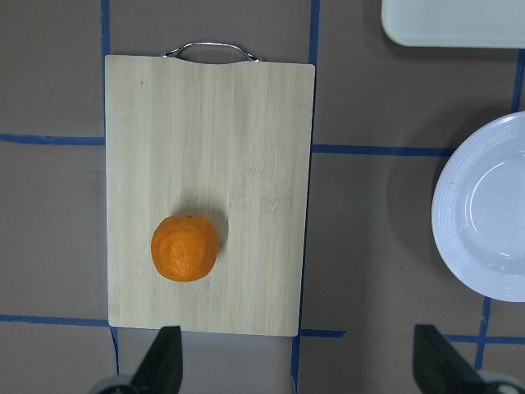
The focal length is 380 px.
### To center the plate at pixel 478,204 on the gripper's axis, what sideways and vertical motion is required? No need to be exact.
Right: 242 millimeters, up: 16 millimeters

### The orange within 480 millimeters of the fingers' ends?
Yep

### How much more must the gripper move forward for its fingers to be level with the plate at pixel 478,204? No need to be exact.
302 millimeters

